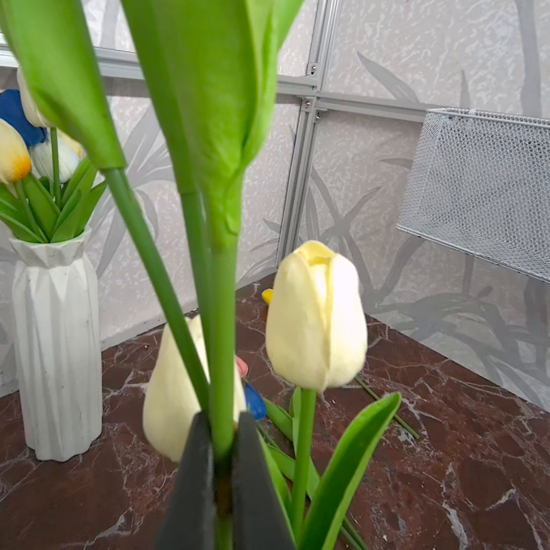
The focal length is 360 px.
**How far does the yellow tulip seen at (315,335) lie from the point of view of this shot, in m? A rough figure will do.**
0.11 m.

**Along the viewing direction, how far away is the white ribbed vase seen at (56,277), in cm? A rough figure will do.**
32 cm.

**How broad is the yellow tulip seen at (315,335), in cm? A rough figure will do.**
3 cm.

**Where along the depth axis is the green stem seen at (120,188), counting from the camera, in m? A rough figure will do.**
0.07 m.

